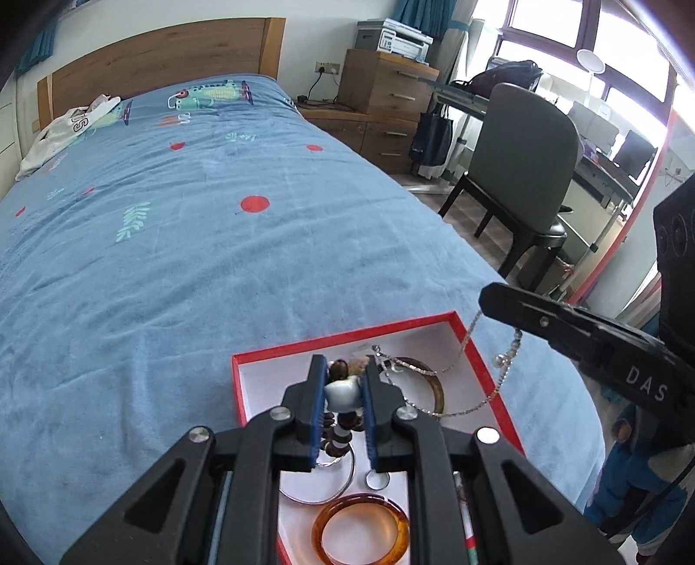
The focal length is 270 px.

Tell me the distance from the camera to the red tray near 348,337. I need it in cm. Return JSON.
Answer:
{"answer_cm": 21.1}
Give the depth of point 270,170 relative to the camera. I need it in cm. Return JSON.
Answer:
{"answer_cm": 45.1}
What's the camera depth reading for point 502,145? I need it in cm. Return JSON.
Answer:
{"answer_cm": 69.3}
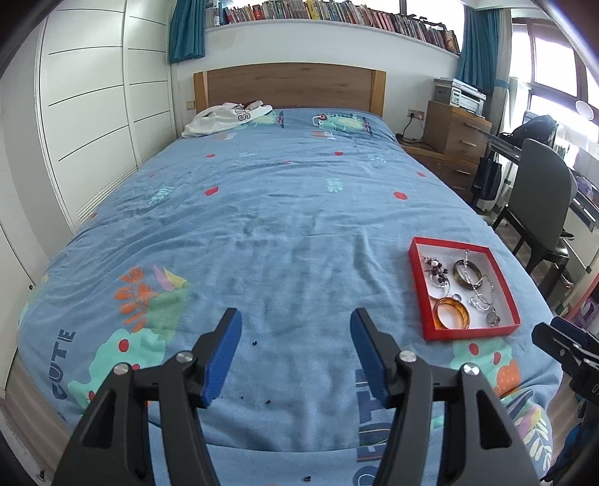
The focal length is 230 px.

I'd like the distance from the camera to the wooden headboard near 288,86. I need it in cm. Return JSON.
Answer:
{"answer_cm": 145.3}
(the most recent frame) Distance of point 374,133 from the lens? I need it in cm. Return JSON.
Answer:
{"answer_cm": 125.2}
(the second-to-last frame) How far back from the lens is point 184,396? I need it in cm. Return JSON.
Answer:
{"answer_cm": 17.7}
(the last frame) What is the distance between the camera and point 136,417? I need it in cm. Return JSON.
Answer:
{"answer_cm": 4.6}
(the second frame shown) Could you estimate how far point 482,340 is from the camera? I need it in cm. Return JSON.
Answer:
{"answer_cm": 26.1}
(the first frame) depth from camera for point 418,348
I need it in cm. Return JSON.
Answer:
{"answer_cm": 24.3}
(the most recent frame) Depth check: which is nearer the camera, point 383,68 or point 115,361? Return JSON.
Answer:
{"answer": "point 115,361"}
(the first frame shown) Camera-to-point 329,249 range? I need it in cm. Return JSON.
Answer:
{"answer_cm": 31.9}
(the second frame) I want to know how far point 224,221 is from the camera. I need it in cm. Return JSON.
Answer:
{"answer_cm": 48.4}
